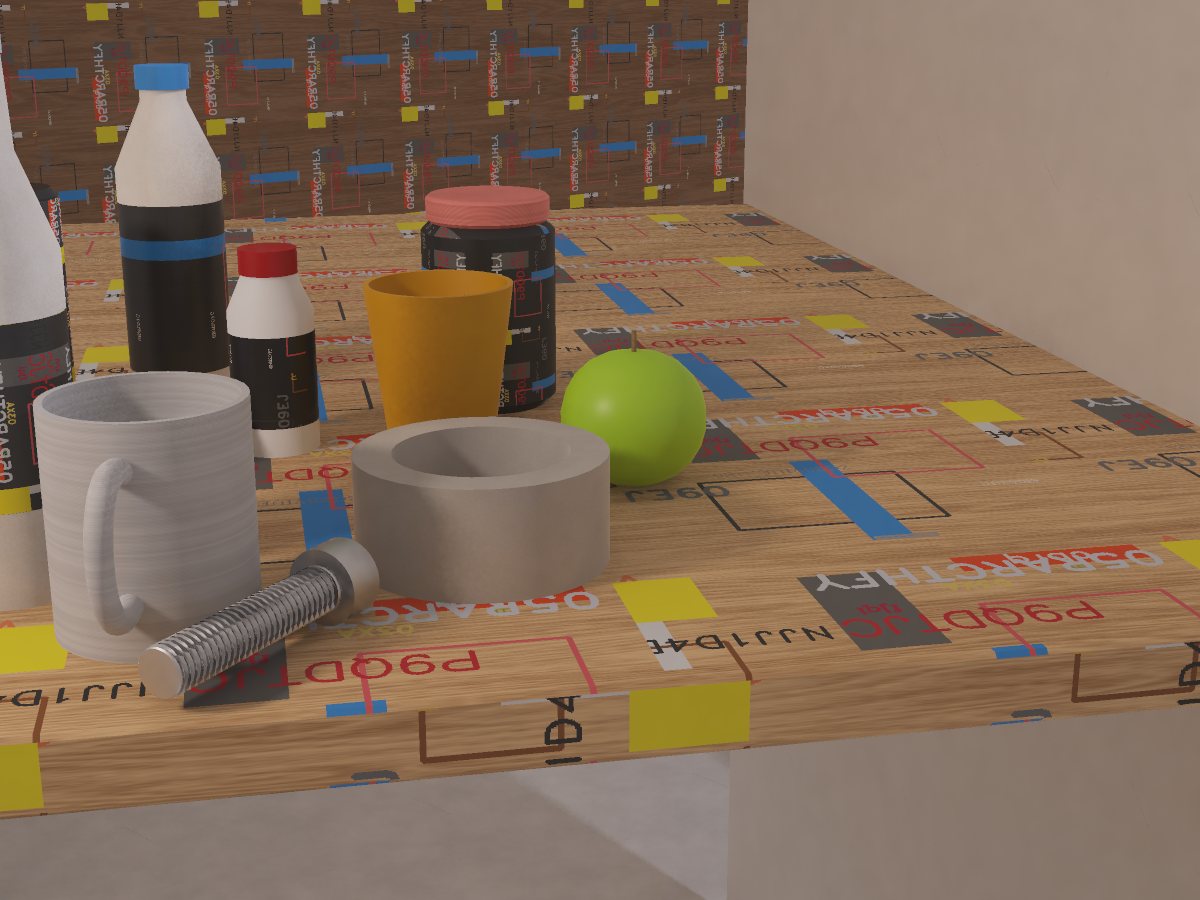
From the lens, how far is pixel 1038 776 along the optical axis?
1.159 m

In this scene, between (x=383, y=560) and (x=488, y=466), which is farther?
(x=488, y=466)

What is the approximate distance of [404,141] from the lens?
191.74 inches

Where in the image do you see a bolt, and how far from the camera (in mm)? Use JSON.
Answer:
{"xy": [265, 617], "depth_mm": 615}

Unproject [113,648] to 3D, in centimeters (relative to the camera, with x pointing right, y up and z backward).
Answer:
(-17.8, -7.3, -62.3)

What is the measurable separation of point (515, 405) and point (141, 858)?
55.91 inches

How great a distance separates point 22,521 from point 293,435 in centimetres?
22.4

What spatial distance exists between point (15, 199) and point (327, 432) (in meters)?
0.299

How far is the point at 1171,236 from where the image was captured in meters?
0.953

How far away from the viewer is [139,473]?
60.4cm

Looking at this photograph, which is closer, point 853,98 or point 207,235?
point 207,235

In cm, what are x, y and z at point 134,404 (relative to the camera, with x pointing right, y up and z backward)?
(-18.4, 1.8, -67.2)

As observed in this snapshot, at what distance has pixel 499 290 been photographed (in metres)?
0.848

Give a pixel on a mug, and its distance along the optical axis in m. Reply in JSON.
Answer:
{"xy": [155, 504], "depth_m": 0.609}

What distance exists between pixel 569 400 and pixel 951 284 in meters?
0.529

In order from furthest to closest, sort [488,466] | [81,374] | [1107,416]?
[81,374]
[1107,416]
[488,466]

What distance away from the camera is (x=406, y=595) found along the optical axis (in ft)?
2.260

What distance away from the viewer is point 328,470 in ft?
2.809

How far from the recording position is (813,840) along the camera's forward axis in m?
1.659
